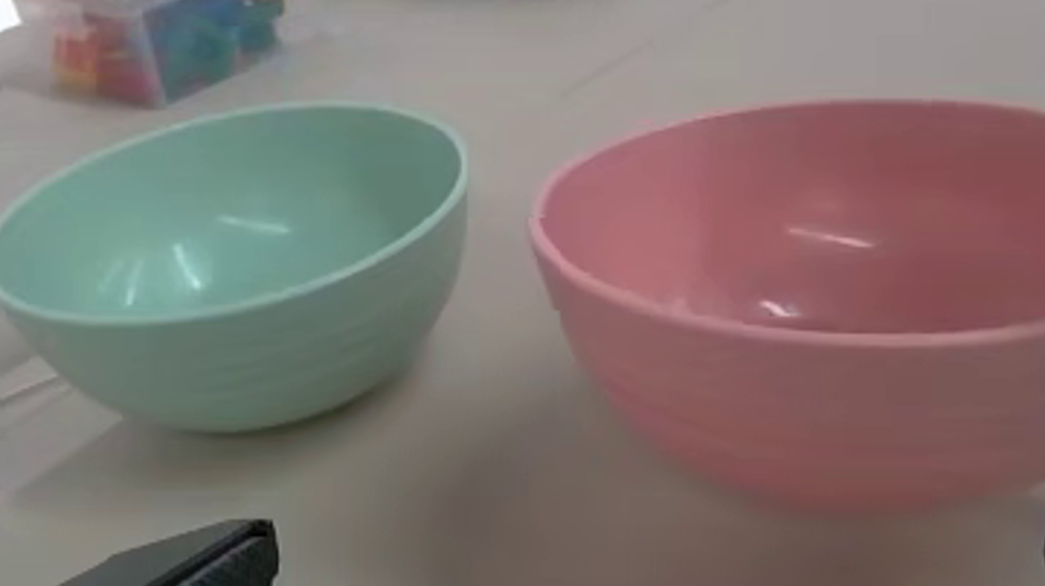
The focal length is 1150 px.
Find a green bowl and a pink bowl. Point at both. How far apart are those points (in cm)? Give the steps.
Green bowl: at (227, 274), depth ≈ 37.0 cm
Pink bowl: at (822, 297), depth ≈ 29.9 cm
Gap across the image ≈ 17.7 cm
Depth gap = 37.0 - 29.9 = 7.1 cm
Distance = sqrt(gap across the image^2 + depth gap^2) = sqrt(17.7^2 + 7.1^2) = 19.1 cm
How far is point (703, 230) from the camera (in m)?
0.296
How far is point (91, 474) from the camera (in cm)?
30.5
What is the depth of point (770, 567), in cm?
24.4
